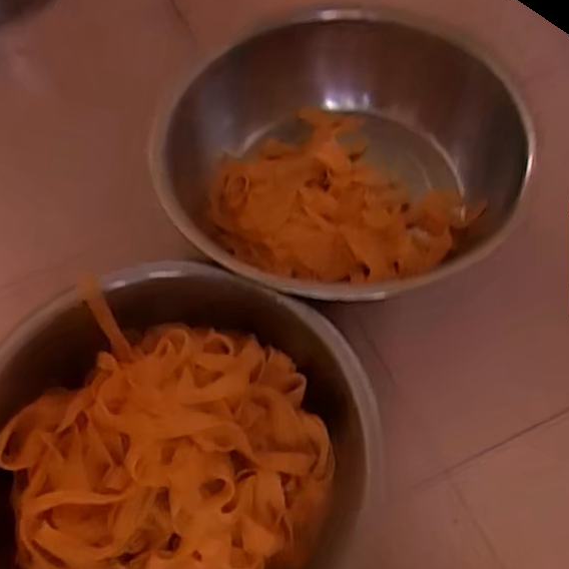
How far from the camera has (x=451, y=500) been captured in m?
0.872

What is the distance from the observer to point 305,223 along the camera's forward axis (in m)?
1.032

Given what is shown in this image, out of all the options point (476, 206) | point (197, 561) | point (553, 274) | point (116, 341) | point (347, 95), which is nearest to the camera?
point (197, 561)

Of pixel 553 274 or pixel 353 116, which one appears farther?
pixel 353 116

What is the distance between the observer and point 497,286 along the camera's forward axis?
0.851 meters

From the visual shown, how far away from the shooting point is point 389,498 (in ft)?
2.805

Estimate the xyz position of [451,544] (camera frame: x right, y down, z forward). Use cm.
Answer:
(22.3, 34.8, 84.7)

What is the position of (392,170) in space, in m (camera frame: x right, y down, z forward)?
(0.191, -0.201, 1.111)

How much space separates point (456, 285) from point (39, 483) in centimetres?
60.3

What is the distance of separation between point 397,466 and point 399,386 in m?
0.110

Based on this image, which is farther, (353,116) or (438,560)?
(353,116)

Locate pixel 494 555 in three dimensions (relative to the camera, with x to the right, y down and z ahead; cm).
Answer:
(28.2, 36.4, 84.9)

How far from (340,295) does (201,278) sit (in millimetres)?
201

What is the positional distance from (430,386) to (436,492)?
0.475 ft

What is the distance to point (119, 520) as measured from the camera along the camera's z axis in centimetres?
74.3

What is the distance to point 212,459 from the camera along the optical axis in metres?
0.779

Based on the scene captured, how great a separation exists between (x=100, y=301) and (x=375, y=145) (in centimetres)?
58.2

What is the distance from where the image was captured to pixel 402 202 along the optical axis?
1.102 meters

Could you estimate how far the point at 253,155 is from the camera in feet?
4.037

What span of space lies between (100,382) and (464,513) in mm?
528

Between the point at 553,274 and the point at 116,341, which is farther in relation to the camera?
the point at 116,341

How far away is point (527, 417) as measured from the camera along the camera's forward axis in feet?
2.965

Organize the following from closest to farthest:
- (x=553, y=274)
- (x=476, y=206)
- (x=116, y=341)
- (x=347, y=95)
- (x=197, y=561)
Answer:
(x=197, y=561)
(x=553, y=274)
(x=116, y=341)
(x=476, y=206)
(x=347, y=95)
